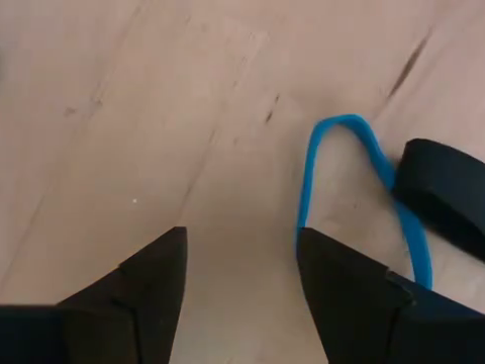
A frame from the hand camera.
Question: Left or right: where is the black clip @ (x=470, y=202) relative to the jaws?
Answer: Looks like right.

